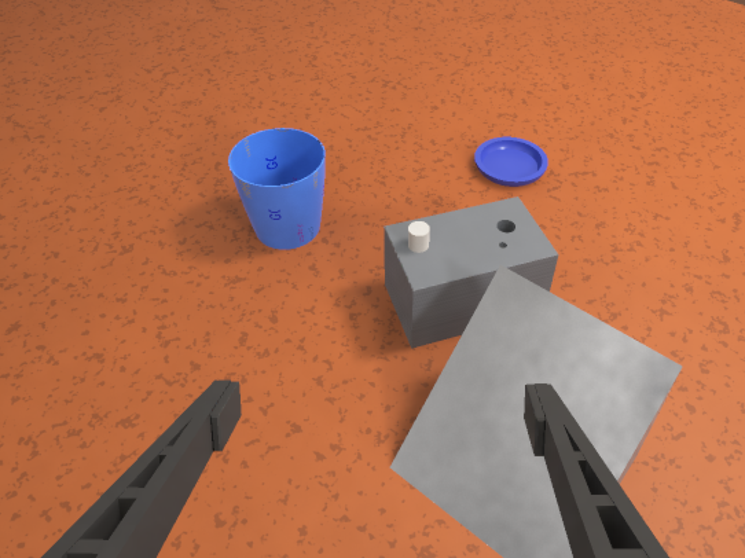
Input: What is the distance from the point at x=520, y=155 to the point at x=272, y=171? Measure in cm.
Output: 21 cm
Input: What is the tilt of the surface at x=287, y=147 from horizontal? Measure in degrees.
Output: 84°
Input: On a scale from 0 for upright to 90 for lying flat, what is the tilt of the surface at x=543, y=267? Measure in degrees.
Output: 0°
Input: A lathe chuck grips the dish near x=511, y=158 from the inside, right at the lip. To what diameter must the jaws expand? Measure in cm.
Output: 5 cm
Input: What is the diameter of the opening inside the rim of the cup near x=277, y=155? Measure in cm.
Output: 6 cm
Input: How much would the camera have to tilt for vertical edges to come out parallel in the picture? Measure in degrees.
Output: 48°
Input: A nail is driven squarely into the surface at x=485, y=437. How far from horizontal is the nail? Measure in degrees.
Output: 47°
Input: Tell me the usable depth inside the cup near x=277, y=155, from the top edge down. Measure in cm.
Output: 6 cm
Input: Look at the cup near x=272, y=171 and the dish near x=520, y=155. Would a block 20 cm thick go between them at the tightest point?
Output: Nope
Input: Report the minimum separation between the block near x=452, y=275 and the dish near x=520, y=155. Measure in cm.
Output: 7 cm
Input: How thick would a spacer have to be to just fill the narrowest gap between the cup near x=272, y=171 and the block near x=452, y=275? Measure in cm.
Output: 6 cm
